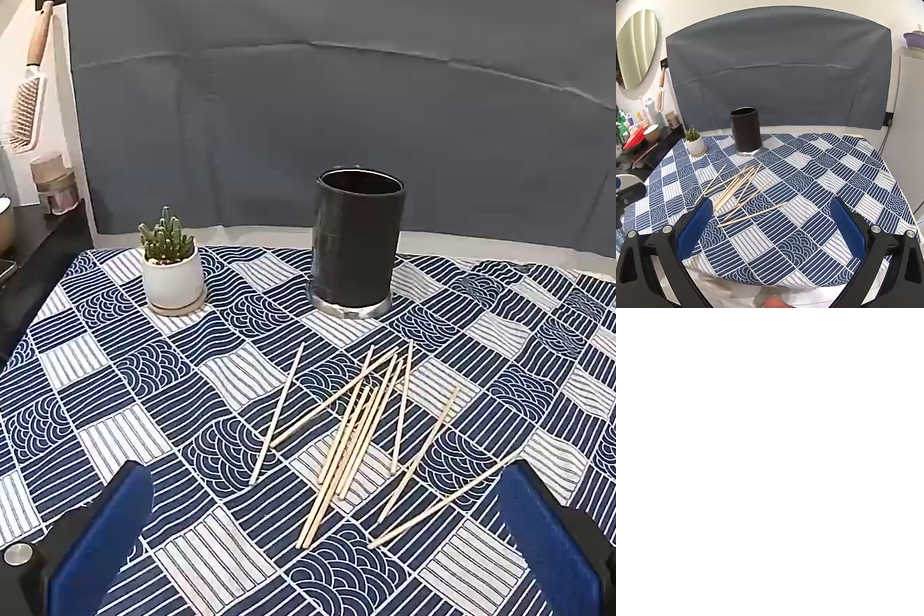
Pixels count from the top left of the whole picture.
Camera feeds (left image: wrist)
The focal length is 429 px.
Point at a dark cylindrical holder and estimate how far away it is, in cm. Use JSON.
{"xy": [359, 239], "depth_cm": 47.2}
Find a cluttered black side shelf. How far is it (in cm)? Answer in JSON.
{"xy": [30, 289], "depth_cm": 49.7}
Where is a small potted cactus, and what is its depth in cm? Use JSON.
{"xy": [169, 264], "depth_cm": 48.3}
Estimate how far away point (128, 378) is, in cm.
42.4
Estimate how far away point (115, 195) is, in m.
0.634
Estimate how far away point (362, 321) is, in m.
0.533
